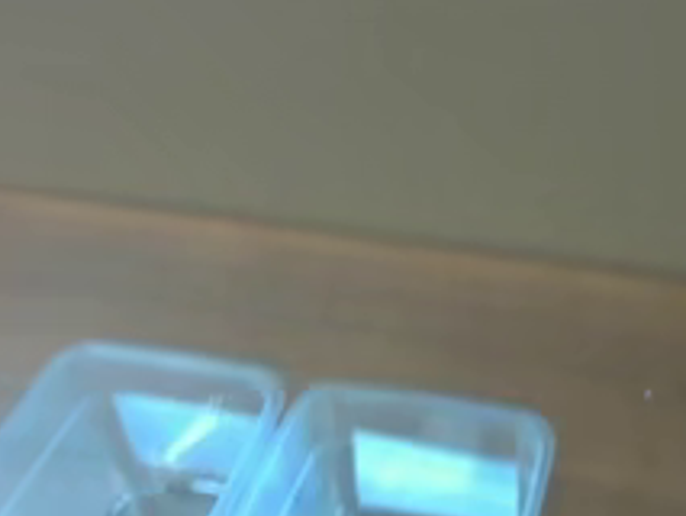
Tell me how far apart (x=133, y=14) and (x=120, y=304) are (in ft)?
0.629

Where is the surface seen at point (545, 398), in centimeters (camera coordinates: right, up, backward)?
(12.5, -8.5, -62.5)

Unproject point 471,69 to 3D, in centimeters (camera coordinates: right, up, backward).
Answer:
(8.0, 11.4, -64.3)

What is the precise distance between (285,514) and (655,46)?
33.0 cm

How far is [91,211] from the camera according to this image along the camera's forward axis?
835 millimetres

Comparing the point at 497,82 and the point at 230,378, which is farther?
the point at 497,82

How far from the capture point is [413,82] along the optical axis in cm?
66.4

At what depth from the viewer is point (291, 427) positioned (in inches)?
20.25

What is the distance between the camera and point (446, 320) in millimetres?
690

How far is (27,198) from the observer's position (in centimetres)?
86.1

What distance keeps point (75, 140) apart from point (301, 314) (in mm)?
228

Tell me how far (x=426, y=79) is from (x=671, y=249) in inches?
7.65

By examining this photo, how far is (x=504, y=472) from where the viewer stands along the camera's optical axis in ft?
1.700

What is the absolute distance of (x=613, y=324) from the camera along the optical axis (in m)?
0.665

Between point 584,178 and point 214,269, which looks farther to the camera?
point 214,269

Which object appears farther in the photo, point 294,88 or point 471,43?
point 294,88

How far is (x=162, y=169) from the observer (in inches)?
31.53

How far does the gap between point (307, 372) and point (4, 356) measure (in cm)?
20.4

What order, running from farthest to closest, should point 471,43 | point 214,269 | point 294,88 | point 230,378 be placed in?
point 214,269 → point 294,88 → point 471,43 → point 230,378

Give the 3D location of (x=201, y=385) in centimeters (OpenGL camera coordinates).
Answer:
(-7.1, -6.7, -55.7)

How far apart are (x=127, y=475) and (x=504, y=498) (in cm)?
22.2

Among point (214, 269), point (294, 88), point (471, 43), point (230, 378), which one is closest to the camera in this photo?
point (230, 378)

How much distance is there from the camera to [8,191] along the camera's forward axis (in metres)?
0.871
